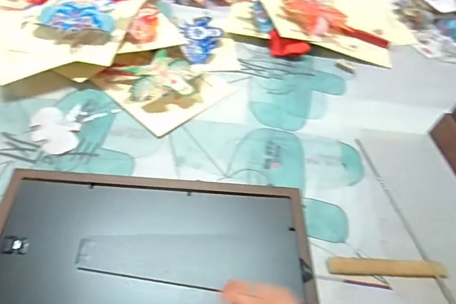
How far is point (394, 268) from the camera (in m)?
0.429
